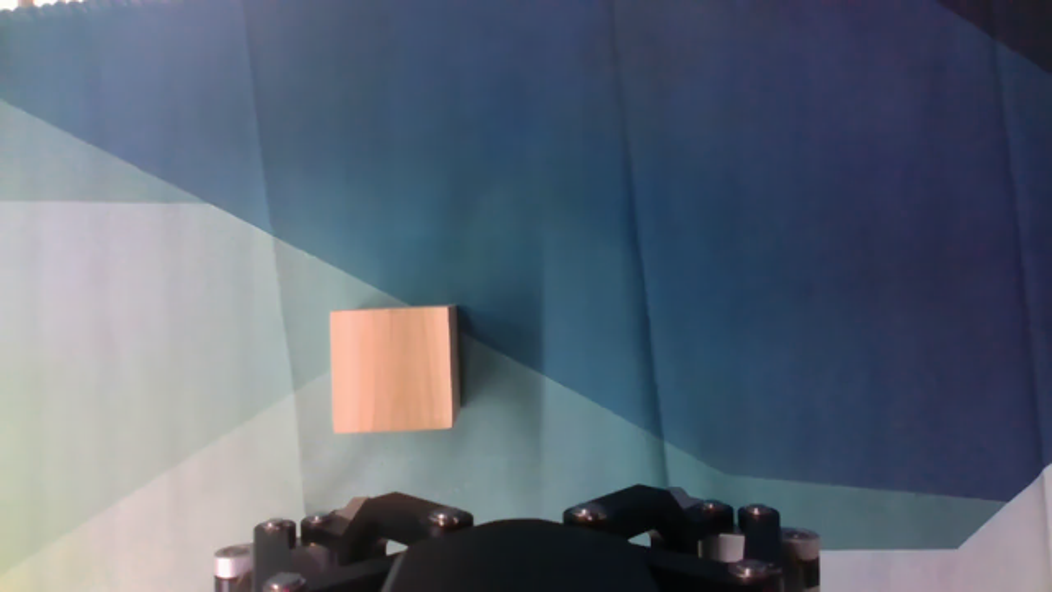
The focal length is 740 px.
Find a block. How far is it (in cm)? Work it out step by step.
Position in the image: (396, 380)
Edge pixels: (332, 372), (457, 367)
Apparent span = √((457 − 332)² + (372 − 367)²) = 125 px
Actual span ≈ 6.0 cm
Distance from the camera = focal length × actual span / apparent span = 740 × 6.0 / 125 = 35.5 cm
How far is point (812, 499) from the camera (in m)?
0.422
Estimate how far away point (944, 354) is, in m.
0.424
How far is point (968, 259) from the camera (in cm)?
42.4
